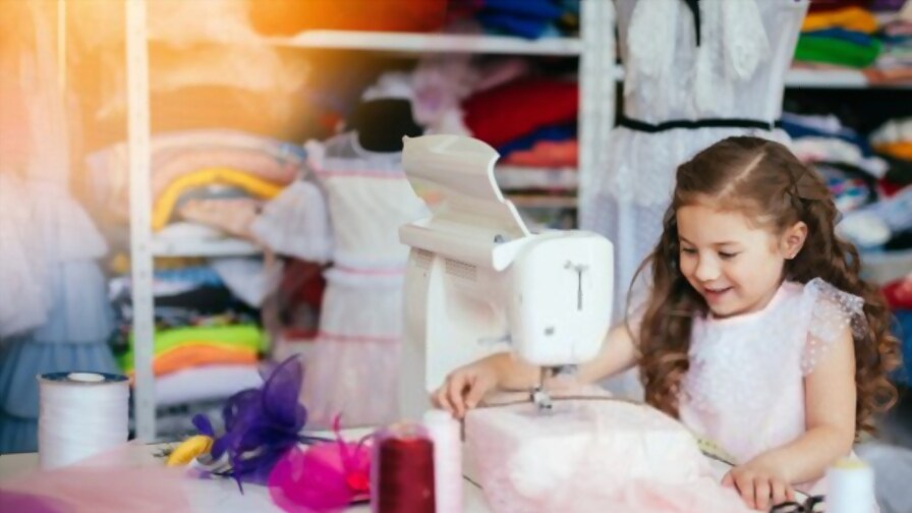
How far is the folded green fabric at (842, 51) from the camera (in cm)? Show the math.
Edges: (795, 47), (877, 55)
Actual span ≈ 22.9 cm
Span in the image = √((877 - 795)² + (55 - 47)²) = 82 px
Focal length ≈ 1500 px
Depth = focal length · actual span / span in the image = 1500 · 22.9 / 82 = 418.9 cm
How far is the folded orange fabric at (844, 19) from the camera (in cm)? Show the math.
Edges: (804, 18), (877, 21)
Actual span ≈ 20.2 cm
Span in the image = √((877 - 804)² + (21 - 18)²) = 73 px
Depth = focal length · actual span / span in the image = 1500 · 20.2 / 73 = 415.1 cm
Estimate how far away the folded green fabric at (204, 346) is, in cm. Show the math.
Edges: (121, 359), (268, 340)
Actual span ≈ 38.9 cm
Span in the image = √((268 - 121)² + (359 - 340)²) = 148 px
Depth = focal length · actual span / span in the image = 1500 · 38.9 / 148 = 394.3 cm
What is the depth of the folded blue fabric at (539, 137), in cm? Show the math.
Edges: (497, 148), (576, 127)
Actual span ≈ 22.3 cm
Span in the image = √((576 - 497)² + (148 - 127)²) = 82 px
Depth = focal length · actual span / span in the image = 1500 · 22.3 / 82 = 407.9 cm
